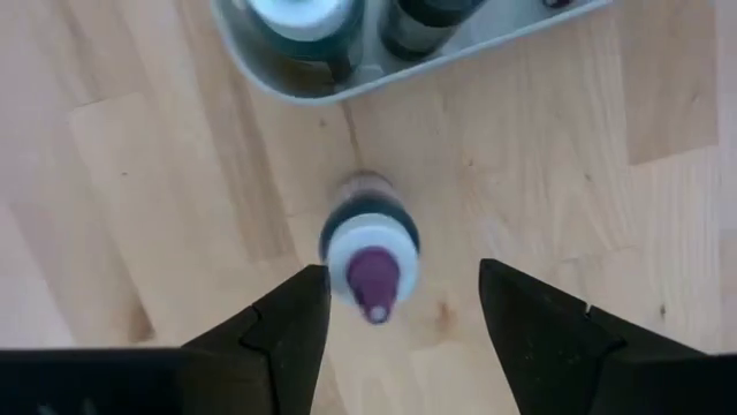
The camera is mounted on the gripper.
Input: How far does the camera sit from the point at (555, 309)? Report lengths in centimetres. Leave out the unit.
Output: 7.2
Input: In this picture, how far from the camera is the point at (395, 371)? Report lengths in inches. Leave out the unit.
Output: 8.8
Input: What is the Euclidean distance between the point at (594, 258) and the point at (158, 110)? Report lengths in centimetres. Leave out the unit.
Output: 24.9
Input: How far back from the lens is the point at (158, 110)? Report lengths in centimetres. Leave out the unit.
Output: 18.5
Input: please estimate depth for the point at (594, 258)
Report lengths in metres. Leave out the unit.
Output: 0.212
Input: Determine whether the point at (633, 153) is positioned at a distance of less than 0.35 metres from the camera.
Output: yes
